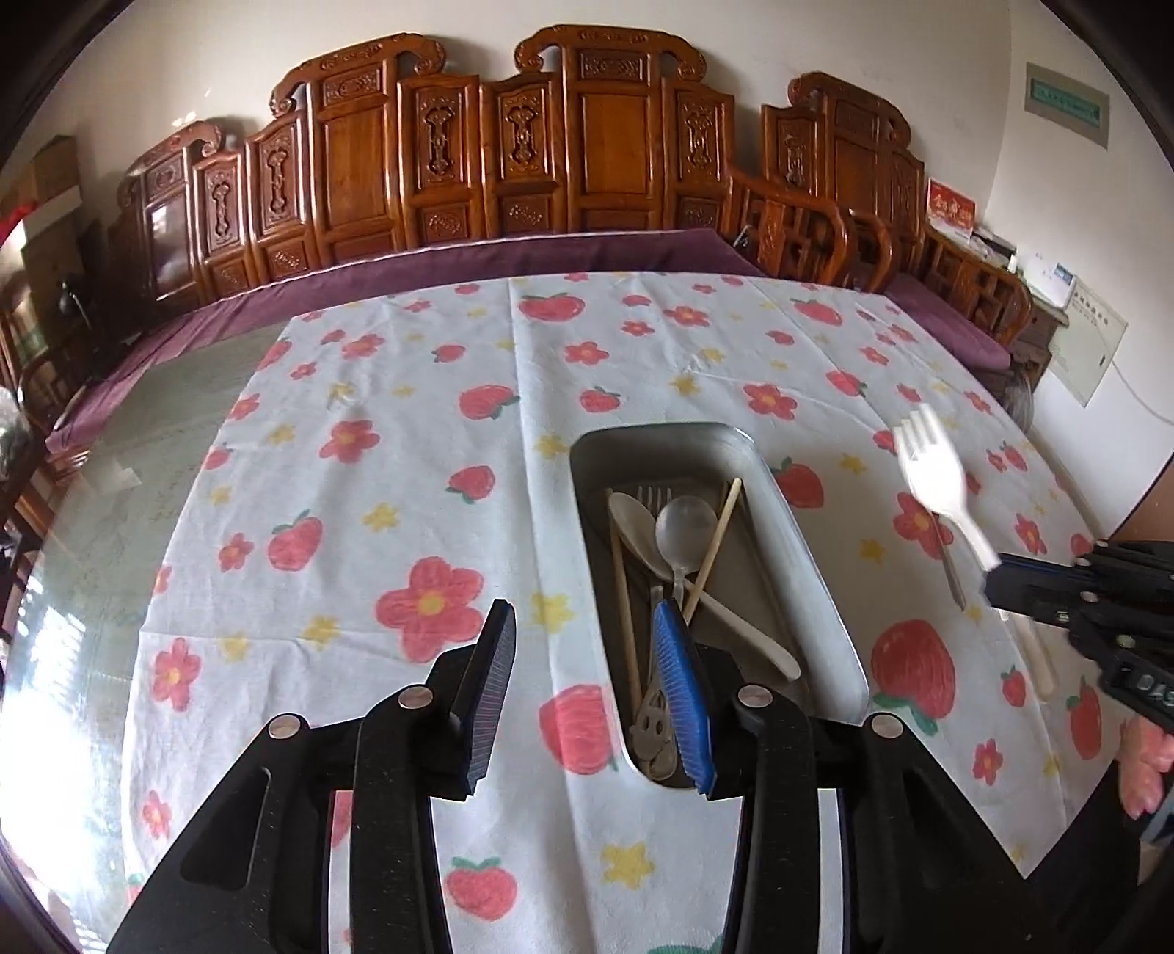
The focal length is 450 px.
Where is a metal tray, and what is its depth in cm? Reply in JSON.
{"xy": [768, 577], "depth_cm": 27.3}
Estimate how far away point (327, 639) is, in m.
0.24
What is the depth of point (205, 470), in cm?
32.7
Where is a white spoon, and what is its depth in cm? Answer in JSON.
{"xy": [633, 521], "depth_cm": 27.1}
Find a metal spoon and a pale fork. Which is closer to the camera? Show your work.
Metal spoon: pixel (687, 525), depth ≈ 27.2 cm
Pale fork: pixel (927, 455), depth ≈ 32.3 cm
Depths: 27.2 < 32.3
Closer: metal spoon
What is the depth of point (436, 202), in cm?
96.3
